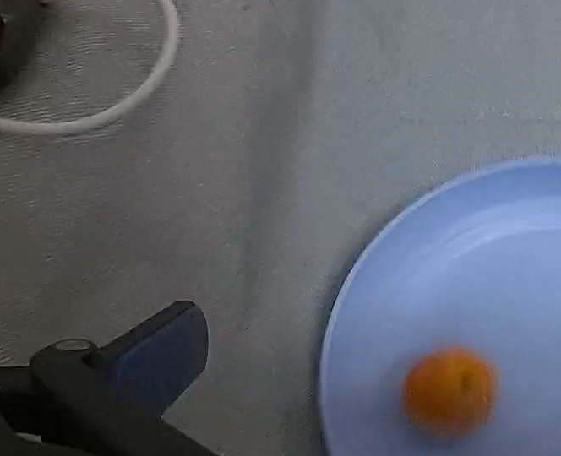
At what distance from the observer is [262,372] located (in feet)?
0.783

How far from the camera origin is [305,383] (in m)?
0.241

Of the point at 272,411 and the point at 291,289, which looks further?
the point at 291,289

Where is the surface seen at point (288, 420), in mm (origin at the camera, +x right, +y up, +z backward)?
(1, -73, -233)

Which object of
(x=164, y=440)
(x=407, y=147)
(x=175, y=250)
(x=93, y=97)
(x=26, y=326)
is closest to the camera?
(x=164, y=440)

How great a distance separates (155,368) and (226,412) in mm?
108

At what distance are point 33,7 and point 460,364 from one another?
0.190m

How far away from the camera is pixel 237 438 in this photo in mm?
216

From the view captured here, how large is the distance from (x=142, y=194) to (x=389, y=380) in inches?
4.67

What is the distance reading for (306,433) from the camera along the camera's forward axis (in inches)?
9.12

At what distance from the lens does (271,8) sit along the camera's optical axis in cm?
27.2

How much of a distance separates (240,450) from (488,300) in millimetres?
122

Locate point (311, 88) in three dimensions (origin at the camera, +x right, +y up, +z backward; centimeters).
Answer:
(1.5, 7.4, -32.8)

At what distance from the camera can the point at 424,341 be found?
251mm

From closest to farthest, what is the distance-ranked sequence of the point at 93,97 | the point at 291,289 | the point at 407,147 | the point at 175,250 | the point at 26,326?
the point at 26,326
the point at 93,97
the point at 175,250
the point at 291,289
the point at 407,147

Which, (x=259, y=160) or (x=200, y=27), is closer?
(x=200, y=27)

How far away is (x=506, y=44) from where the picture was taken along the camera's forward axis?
341mm

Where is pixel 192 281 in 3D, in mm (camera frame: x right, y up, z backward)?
(-32, -19, -226)

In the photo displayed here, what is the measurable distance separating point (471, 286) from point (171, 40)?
0.542ft

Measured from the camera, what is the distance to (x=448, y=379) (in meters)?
0.221

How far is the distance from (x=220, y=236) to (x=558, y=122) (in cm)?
19.1

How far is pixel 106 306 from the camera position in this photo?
0.193m
